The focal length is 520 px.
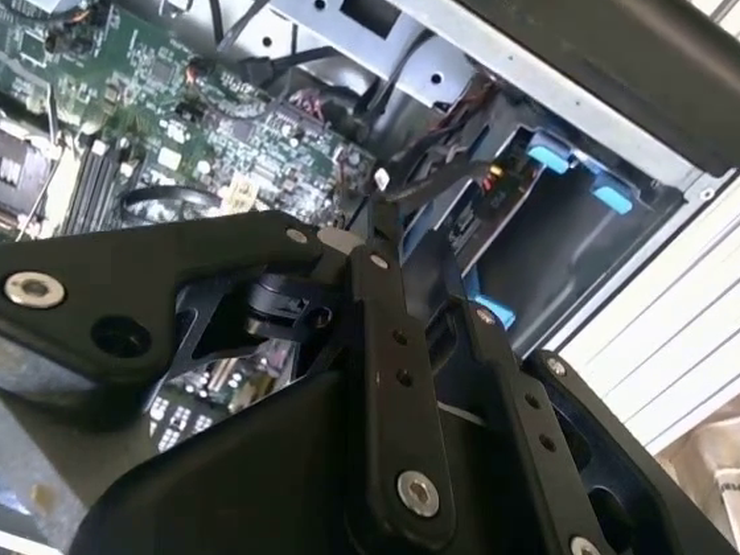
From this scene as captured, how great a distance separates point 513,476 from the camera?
7.7 cm

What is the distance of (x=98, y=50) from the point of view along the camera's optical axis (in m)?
0.32

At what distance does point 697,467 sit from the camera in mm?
599

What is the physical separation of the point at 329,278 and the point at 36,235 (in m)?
0.37

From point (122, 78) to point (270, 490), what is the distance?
1.100 feet

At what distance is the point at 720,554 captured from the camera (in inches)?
3.12

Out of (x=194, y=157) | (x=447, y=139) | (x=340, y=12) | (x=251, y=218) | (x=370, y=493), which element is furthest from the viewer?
(x=194, y=157)

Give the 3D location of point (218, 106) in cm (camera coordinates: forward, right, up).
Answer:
(33.1, -9.6, 10.9)

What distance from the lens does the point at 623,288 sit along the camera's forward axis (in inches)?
8.28

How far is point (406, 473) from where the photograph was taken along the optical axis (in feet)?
0.22

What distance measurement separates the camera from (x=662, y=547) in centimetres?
7.9

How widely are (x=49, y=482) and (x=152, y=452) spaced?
11 millimetres

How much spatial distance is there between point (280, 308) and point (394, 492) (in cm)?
5.7

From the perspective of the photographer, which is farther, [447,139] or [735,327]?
[735,327]

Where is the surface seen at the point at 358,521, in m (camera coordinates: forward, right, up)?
(0.062, -0.001, -0.029)

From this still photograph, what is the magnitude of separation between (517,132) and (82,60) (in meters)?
0.28

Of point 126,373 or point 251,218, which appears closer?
point 126,373

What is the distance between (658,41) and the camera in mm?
161

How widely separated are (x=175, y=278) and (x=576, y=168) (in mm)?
255

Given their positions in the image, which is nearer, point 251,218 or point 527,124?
point 251,218

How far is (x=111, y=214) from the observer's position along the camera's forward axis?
14.29 inches

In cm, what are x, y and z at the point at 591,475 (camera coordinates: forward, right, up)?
(9.8, 4.2, -3.7)

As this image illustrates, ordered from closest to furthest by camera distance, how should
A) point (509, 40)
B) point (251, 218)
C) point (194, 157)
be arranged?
point (251, 218), point (509, 40), point (194, 157)
